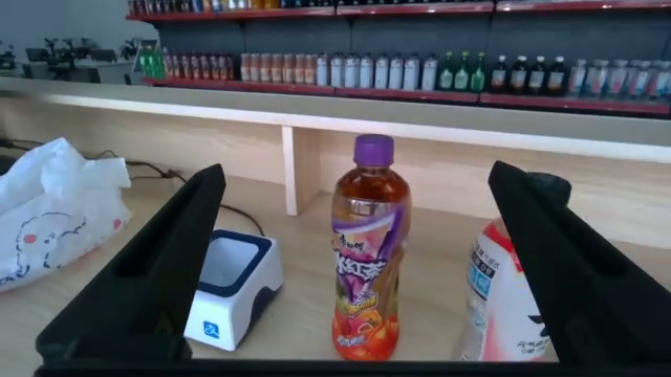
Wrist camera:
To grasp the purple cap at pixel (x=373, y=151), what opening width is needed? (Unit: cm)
2.7 cm
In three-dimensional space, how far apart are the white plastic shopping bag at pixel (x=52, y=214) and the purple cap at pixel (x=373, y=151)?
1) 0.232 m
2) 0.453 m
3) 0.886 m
2) 0.453 m
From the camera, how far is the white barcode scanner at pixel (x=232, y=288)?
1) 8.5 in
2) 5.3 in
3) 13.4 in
3) 13.4 in
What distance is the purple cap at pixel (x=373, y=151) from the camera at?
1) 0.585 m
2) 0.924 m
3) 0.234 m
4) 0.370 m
3) 0.234 m
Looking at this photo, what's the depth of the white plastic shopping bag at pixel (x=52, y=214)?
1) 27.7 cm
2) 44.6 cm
2) 44.6 cm
